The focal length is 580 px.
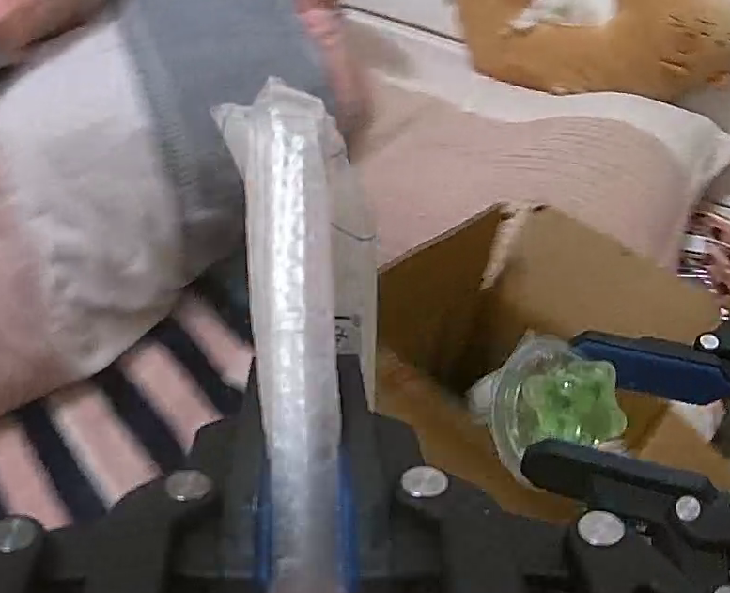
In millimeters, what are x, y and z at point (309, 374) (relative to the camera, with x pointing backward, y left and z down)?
(-90, 9, 12)

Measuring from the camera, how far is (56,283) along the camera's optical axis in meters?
0.398

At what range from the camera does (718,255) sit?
0.583m

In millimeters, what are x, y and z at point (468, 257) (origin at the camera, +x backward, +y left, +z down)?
(-345, -63, -23)

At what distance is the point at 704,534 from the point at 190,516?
11.9 cm

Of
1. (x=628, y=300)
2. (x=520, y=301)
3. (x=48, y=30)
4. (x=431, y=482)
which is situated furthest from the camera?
(x=48, y=30)

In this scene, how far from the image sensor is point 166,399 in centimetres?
42.7

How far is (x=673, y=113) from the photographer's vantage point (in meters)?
0.588

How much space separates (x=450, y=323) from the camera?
14.75 inches

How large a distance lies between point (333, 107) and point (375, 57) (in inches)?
11.74

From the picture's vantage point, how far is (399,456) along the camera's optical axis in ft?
0.302

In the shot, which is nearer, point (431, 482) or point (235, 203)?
point (431, 482)

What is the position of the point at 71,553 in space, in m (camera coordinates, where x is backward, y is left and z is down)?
(-0.069, 0.040, 0.039)

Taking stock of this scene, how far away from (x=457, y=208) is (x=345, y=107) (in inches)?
6.12

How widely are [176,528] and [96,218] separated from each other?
0.398 meters

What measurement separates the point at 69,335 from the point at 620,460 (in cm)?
39.6

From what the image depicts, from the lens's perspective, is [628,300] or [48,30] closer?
[628,300]

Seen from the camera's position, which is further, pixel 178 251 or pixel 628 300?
pixel 178 251

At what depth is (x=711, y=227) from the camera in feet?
2.029

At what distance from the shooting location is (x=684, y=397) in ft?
0.553

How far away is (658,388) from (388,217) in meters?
0.390

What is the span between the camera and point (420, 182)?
1.870ft

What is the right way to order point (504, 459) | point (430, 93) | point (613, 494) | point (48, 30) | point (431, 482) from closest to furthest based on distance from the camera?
point (431, 482), point (613, 494), point (504, 459), point (48, 30), point (430, 93)
